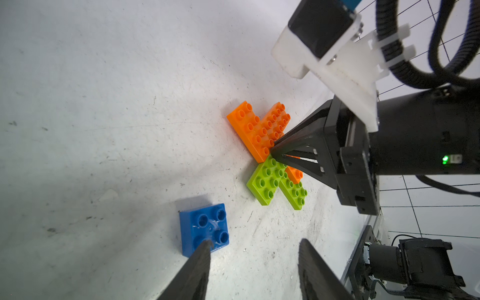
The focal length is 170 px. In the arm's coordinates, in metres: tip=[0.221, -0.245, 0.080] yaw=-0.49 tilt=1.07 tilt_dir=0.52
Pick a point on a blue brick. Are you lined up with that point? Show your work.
Blue brick: at (204, 221)
Going straight down, the gripper lands at: (191, 237)
Error right in the image: about -0.003 m
Error up in the image: about 0.011 m
Image right, in the arm's axes = (cos(yaw), sin(yaw)) = (cos(-0.49), sin(-0.49)) = (0.882, -0.471)
Image up, in the arm's axes = (-sin(yaw), cos(yaw)) = (0.471, 0.882)
Move = error right * image right + error up * image up = -0.003 * (0.882, -0.471) + 0.011 * (0.471, 0.882) = (0.003, 0.011) m
New position = tip + move = (0.221, -0.245) + (0.003, 0.011) = (0.224, -0.234) m
Distance to move = sqrt(0.003^2 + 0.011^2) = 0.011 m
Lined up (within 0.02 m)? 0.011 < 0.02, so yes
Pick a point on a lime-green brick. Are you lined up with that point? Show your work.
Lime-green brick: at (262, 184)
Going straight down, the gripper lands at: (191, 237)
Error right in the image: about 0.066 m
Error up in the image: about 0.046 m
Image right, in the arm's axes = (cos(yaw), sin(yaw)) = (cos(-0.49), sin(-0.49)) = (0.882, -0.471)
Image up, in the arm's axes = (-sin(yaw), cos(yaw)) = (0.471, 0.882)
Move = error right * image right + error up * image up = 0.066 * (0.882, -0.471) + 0.046 * (0.471, 0.882) = (0.080, 0.009) m
New position = tip + move = (0.221, -0.245) + (0.080, 0.009) = (0.301, -0.236) m
Distance to move = sqrt(0.080^2 + 0.009^2) = 0.081 m
Lined up (within 0.02 m)? 0.081 >= 0.02, so no
